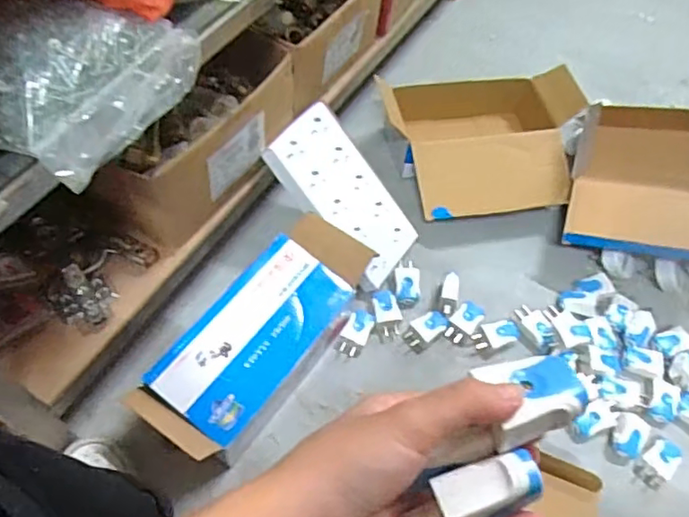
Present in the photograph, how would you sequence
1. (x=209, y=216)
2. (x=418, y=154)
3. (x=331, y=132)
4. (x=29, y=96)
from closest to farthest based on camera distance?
(x=29, y=96)
(x=209, y=216)
(x=331, y=132)
(x=418, y=154)

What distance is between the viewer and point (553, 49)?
99.5cm

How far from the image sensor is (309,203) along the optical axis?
0.66 metres

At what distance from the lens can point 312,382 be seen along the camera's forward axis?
0.66 meters

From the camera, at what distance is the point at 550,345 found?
0.69 metres

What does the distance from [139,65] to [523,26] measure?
30.99 inches

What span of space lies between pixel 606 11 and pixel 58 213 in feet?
3.13

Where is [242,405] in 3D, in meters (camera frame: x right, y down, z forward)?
(-0.100, 0.144, 0.574)

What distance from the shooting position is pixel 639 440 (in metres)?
0.63

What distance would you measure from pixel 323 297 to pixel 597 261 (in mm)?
372

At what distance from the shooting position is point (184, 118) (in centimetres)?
56.3

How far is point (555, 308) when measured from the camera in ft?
2.37

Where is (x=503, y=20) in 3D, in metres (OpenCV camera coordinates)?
(0.274, -0.410, 1.006)

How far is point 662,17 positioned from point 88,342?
41.51 inches

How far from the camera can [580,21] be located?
102.1cm

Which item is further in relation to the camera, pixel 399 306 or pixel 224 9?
pixel 399 306

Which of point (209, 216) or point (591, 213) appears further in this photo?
point (591, 213)

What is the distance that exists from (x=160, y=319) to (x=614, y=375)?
534 mm

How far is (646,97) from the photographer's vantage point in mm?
950

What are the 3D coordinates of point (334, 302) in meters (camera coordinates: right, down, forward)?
(-0.011, 0.049, 0.645)

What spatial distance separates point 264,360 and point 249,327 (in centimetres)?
3.8

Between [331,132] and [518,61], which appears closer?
[331,132]

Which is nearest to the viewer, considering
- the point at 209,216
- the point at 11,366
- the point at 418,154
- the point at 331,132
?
the point at 11,366
